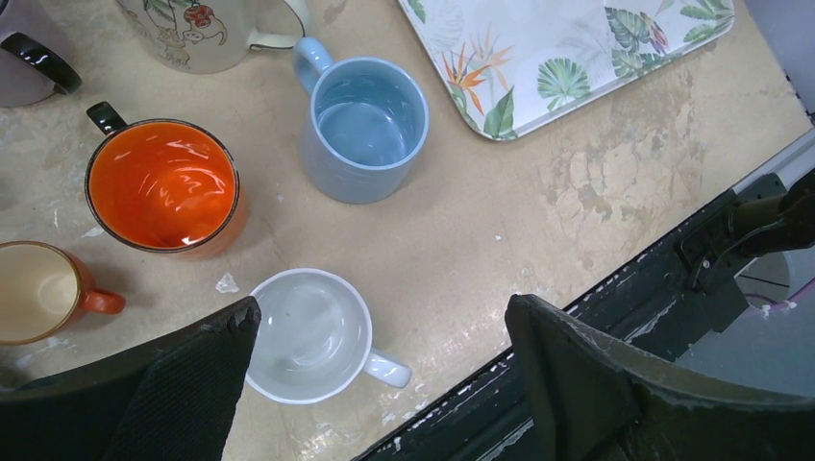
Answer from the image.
Is the tool center point of the end effector to the left of the blue mug near column 365, row 130?
A. No B. Yes
=> A
With the orange mug near column 163, row 187 as the reference, is the white mug near column 308, row 336 to its left or right in the image?
A. right B. left
=> A
Which vertical direction in the frame gets the blue mug near column 365, row 130 over to the white mug near column 308, row 336?
A. up B. down
=> B
Does the white mug near column 308, row 336 need to move down or up in the image so that it reaches the orange mug near column 163, row 187?
A. up B. down
=> A
